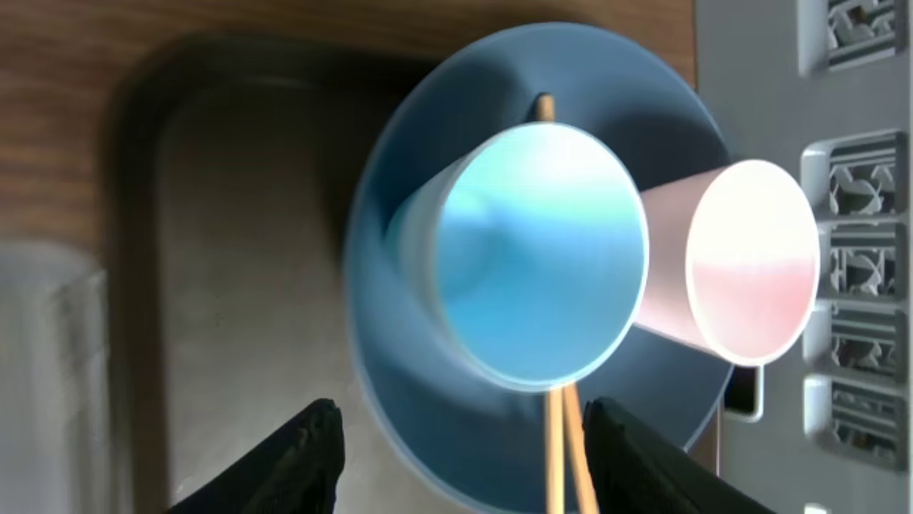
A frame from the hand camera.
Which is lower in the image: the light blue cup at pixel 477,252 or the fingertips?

the fingertips

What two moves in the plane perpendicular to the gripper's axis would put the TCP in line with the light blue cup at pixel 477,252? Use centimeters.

right by 1 centimeter / down by 2 centimeters

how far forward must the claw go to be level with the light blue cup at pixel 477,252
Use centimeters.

13 centimeters

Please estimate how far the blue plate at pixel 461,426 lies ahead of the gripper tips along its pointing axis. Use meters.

0.08 meters

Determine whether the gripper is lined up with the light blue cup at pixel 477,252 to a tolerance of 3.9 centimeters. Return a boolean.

true

